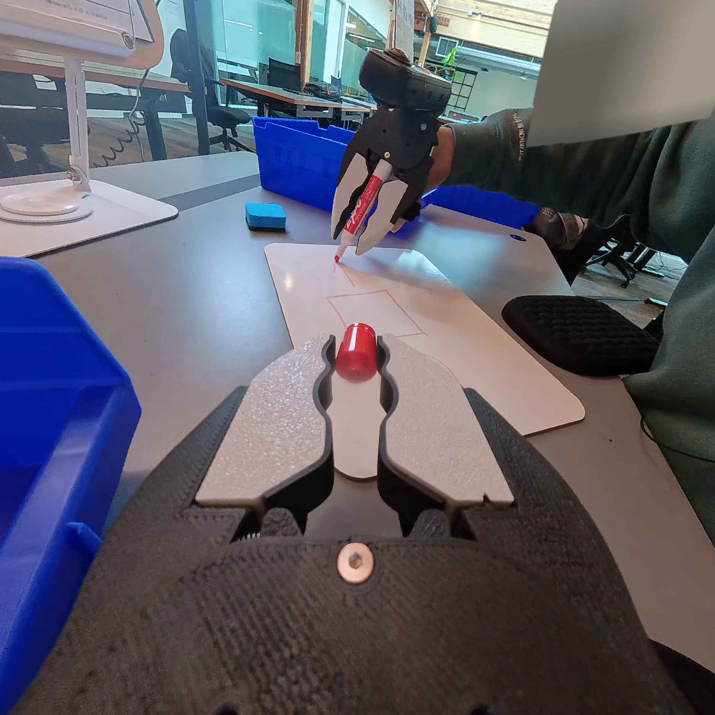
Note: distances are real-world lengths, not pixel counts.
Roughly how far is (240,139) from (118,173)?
4403 millimetres

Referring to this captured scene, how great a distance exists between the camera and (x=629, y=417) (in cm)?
26.3

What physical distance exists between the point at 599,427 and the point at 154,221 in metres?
0.52

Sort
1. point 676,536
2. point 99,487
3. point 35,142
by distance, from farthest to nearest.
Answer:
point 35,142 > point 676,536 > point 99,487

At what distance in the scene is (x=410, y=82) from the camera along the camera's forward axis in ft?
0.77

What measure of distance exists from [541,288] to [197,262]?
0.46 m

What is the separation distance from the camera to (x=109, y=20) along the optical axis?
11.31 inches

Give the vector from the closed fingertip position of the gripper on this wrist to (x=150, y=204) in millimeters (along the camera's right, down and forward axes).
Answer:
(-274, -194, 252)

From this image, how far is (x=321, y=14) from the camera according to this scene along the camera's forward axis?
4914 millimetres

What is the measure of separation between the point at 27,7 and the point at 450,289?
0.45 metres

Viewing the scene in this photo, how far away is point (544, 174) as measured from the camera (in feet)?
1.18

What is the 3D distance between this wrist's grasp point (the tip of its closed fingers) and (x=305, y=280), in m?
0.21

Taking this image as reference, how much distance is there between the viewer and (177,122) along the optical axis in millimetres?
4200

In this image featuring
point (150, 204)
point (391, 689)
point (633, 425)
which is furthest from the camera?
point (150, 204)

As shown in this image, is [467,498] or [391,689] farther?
[467,498]

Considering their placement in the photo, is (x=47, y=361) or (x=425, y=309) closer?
(x=47, y=361)

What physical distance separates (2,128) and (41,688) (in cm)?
264.2

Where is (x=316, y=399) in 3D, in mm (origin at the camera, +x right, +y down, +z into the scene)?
(-12, 13, 90)

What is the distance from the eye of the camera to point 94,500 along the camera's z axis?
10.8cm

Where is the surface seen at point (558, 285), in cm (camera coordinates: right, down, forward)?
(31.6, -11.4, 47.0)

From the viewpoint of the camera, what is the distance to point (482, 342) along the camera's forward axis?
0.30m

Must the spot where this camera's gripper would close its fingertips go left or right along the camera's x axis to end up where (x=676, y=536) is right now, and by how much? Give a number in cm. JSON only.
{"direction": "right", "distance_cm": 19.8}

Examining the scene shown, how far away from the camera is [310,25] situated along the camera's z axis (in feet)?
13.94

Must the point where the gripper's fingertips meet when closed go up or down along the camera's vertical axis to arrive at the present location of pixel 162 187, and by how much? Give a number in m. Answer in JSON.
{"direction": "up", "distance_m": 0.250}

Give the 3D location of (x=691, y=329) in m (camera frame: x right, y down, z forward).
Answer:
(0.277, -0.023, 0.248)

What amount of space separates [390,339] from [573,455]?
19.1 centimetres
